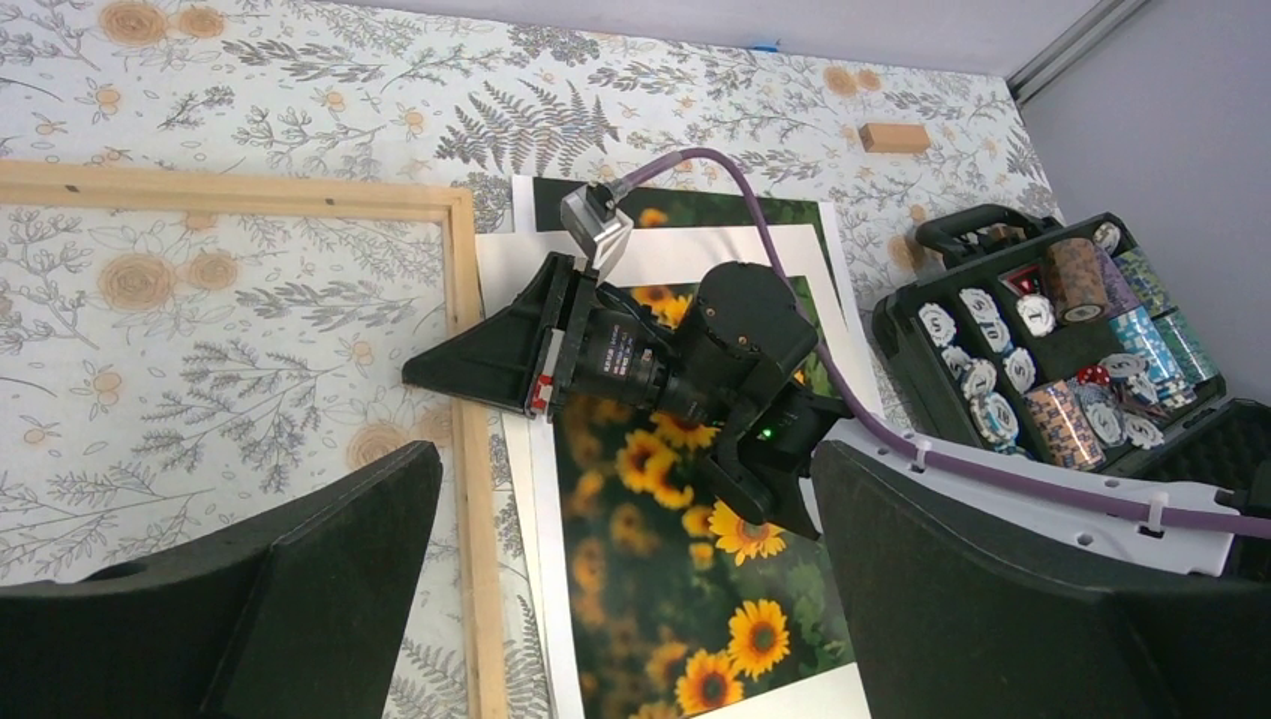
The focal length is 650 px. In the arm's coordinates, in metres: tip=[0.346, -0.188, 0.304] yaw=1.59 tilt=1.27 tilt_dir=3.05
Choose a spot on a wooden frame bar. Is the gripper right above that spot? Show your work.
Wooden frame bar: at (59, 186)
Where the gripper would land: (483, 558)
Offset right in the image ≈ -0.275 m
Offset up in the image ≈ 0.211 m
Image right, in the arm's axes = (cos(yaw), sin(yaw)) = (cos(1.59), sin(1.59)) = (-0.019, 1.000)
Image up, in the arm's axes = (-sin(yaw), cos(yaw)) = (-1.000, -0.019)
Move = offset right × image right + offset up × image up = -0.275 × (-0.019, 1.000) + 0.211 × (-1.000, -0.019) = (-0.206, -0.279) m
New position = tip + move = (0.346, -0.188) + (-0.206, -0.279) = (0.140, -0.467) m
Length of the move = √((-0.206)² + (-0.279)²) = 0.347 m
Lined up (within 0.02 m)? 0.347 ≥ 0.02, so no
